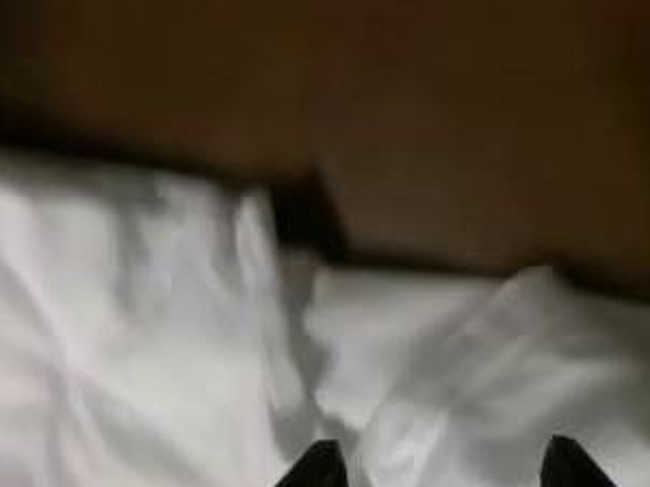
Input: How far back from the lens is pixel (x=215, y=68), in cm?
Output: 25.4 cm from the camera.
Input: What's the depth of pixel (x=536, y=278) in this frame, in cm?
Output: The depth is 22.0 cm.
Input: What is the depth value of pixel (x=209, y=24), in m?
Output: That's 0.254 m.
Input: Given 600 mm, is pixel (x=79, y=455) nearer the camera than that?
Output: yes
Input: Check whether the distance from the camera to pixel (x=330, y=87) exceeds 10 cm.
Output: yes
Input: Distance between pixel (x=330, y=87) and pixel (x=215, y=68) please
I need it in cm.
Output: Somewhere around 4.2 cm.
